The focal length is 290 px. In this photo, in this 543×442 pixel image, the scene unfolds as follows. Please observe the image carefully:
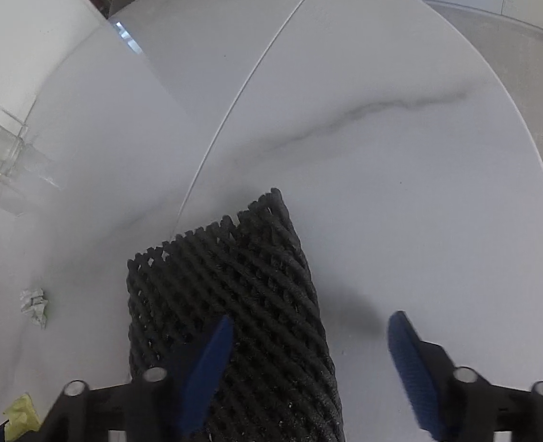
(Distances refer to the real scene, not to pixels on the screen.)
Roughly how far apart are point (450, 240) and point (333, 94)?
0.114 meters

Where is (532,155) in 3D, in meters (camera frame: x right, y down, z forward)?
(0.143, -0.041, 0.114)

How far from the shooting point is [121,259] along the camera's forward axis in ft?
0.622

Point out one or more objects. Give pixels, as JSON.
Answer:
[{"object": "black foam net", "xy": [234, 339]}]

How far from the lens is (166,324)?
124 mm

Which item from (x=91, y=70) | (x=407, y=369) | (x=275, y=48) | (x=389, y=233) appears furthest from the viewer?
(x=91, y=70)

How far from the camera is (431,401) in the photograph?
0.196 feet

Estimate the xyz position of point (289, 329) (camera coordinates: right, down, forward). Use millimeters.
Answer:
(7, 42, 110)

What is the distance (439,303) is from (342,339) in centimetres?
4.7

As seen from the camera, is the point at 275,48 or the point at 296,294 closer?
the point at 296,294

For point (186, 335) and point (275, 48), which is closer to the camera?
point (186, 335)

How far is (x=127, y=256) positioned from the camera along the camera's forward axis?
0.617 feet

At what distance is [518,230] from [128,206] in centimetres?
24.9

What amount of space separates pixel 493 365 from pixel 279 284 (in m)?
0.104

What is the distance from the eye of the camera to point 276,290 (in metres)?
0.119

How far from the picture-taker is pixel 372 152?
148mm

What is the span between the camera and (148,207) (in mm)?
195

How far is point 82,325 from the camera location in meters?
0.187
